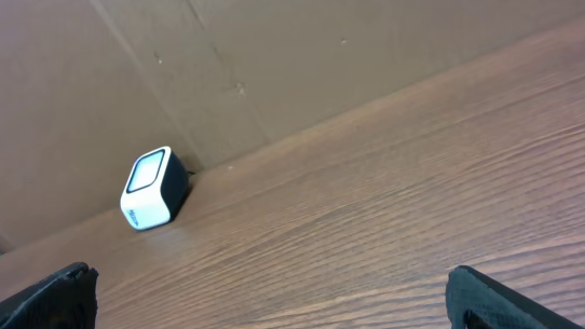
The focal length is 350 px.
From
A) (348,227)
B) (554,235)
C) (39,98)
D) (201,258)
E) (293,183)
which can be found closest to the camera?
(554,235)

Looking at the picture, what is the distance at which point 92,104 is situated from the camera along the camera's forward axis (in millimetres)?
644

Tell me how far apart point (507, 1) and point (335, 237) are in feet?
1.425

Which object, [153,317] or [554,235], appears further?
[153,317]

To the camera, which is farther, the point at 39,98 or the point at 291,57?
the point at 39,98

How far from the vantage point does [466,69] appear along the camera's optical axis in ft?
1.773

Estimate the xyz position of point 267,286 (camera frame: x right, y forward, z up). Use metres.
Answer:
(-0.026, 0.359, -0.124)

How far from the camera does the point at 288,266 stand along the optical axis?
36.8cm

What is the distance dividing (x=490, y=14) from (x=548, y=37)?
86mm

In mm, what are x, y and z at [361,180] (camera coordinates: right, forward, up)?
(83, 434, -20)

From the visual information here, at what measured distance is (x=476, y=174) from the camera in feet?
1.164

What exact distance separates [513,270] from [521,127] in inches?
7.30

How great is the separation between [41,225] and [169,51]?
1.963ft

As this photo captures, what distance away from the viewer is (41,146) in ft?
2.318

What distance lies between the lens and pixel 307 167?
0.519 m

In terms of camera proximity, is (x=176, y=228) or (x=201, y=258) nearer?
(x=201, y=258)

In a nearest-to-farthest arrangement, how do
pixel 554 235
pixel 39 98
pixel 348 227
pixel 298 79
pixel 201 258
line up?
pixel 554 235, pixel 348 227, pixel 201 258, pixel 298 79, pixel 39 98

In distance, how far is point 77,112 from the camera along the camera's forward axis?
655 mm

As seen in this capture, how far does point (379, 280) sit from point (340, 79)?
0.371 meters

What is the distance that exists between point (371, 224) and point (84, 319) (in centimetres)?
30.8

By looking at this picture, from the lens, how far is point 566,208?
282mm

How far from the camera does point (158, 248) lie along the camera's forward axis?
1.727 feet

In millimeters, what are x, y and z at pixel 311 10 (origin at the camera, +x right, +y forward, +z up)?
(29, 530, 237)
